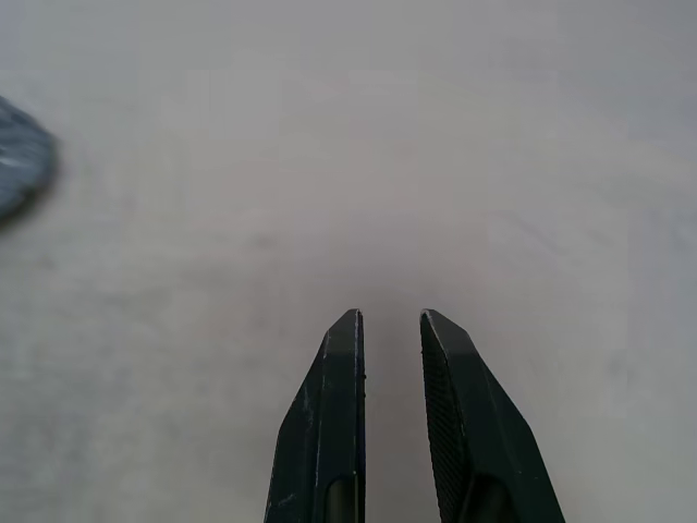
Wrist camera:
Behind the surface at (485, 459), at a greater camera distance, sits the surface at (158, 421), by 6.7cm.
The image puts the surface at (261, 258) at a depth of 16.5cm.
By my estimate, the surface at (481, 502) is 6.1cm from the camera.
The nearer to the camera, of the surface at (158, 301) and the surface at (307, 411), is the surface at (307, 411).
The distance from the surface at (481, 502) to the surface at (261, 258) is 12.1cm.
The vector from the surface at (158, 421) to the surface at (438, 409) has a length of 9.1cm.
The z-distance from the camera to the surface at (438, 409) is 8.0cm.
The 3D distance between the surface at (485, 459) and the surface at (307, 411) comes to 2.8cm.
